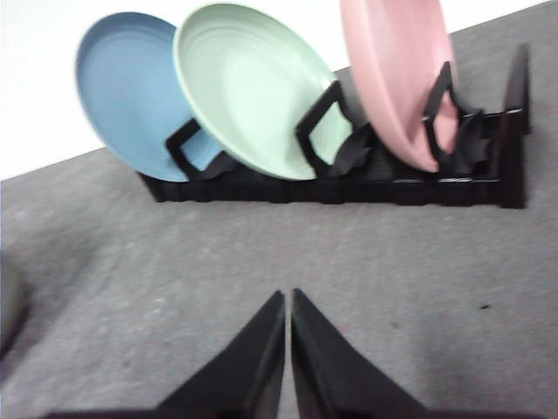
Q1. Compare the depth of point (379,394) and point (124,221). Which is farther?
A1. point (124,221)

Q2. depth from camera for the green plate seen at (254,87)
A2. 407 mm

Q3. Report the depth value at the blue plate seen at (126,87).
A3. 453 mm

Q4. Any idea how far the blue plate seen at (126,87) is from the green plate seen at (254,87)?
A4. 156 mm

